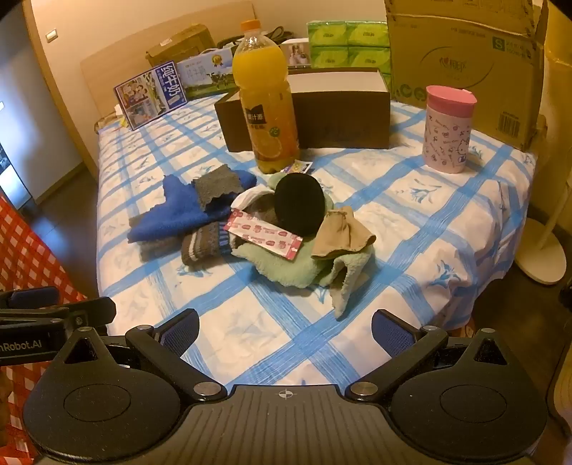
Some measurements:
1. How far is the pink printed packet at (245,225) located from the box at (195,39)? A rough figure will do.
168 cm.
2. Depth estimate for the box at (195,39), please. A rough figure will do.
124 cm.
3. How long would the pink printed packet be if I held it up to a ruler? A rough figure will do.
9 cm.
